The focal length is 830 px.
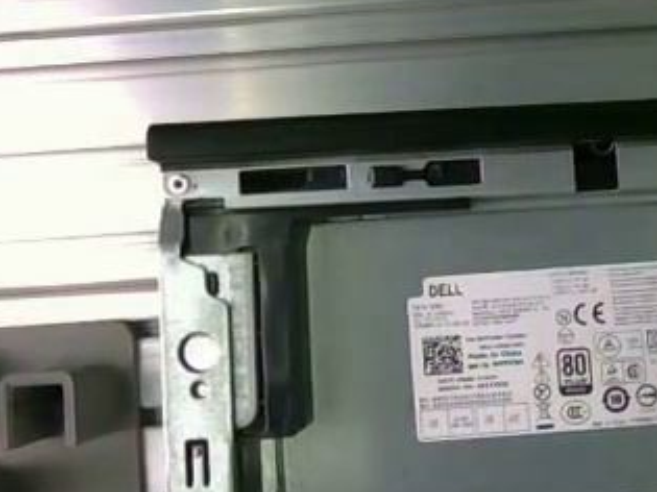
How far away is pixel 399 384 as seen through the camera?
21.4 centimetres

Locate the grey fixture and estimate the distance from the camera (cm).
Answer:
(17, 468), 38.7 cm

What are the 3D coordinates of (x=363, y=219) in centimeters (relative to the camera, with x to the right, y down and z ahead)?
(1.0, -0.7, 21.6)

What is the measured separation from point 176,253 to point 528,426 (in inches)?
3.90

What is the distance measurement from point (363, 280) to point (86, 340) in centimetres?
20.9

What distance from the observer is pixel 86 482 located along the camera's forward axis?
0.383 metres

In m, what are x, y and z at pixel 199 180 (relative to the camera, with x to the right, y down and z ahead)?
(-0.032, -0.016, 0.214)

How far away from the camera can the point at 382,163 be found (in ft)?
0.682

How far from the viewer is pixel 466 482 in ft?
0.691

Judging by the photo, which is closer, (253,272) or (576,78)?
(253,272)

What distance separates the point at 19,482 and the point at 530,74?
0.294m

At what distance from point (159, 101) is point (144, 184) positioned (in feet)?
0.128

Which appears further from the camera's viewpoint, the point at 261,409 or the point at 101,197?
the point at 101,197

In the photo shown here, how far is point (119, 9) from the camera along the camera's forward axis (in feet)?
1.309

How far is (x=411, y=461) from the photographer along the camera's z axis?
213 mm

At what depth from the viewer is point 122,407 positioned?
0.382 meters

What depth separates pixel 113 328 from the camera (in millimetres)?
386
